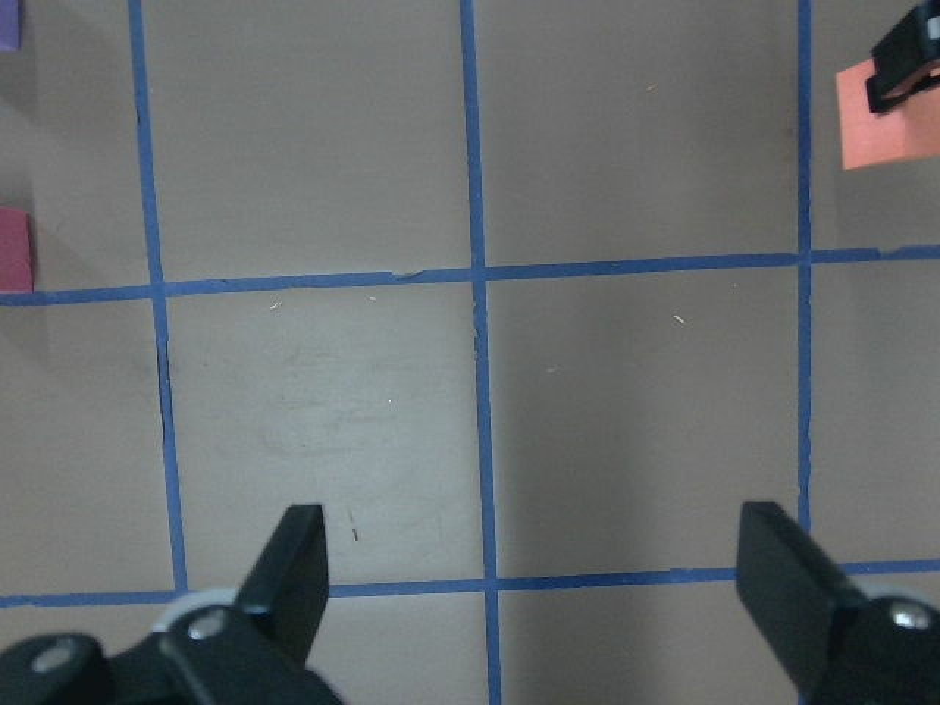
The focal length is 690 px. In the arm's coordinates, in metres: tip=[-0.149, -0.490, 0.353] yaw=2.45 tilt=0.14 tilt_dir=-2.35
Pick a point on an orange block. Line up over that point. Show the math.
Orange block: pixel (905, 132)
Where the gripper would land: (503, 372)
Gap right in the image ≈ 0.218 m
Gap up in the image ≈ 0.139 m
Image right, in the arm's axes = (cos(yaw), sin(yaw)) = (cos(2.45), sin(2.45)) = (-0.770, 0.638)
Image up, in the arm's axes = (-sin(yaw), cos(yaw)) = (-0.638, -0.770)
Move = gap right × image right + gap up × image up = 0.218 × (-0.770, 0.638) + 0.139 × (-0.638, -0.770) = (-0.257, 0.032) m
Goal = tip + move = (-0.149, -0.490) + (-0.257, 0.032) = (-0.406, -0.458) m
Length of the move = √((-0.257)² + 0.032²) = 0.259 m
Lined up already (within 0.02 m)? 0.259 ≥ 0.02, so no
